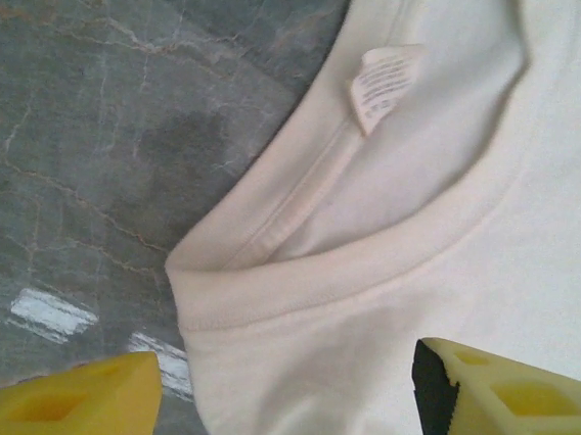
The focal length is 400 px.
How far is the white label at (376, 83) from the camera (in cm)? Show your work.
Actual size ≈ 3.4 cm
Edges: (354, 111), (409, 44)
Size in pixels = √((409 - 354)² + (111 - 44)²) = 87 px
Depth = focal length · actual size / size in pixels = 400 · 3.4 / 87 = 15.6 cm
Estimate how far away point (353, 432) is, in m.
0.170
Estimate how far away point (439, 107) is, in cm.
16.3
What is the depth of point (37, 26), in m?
0.127
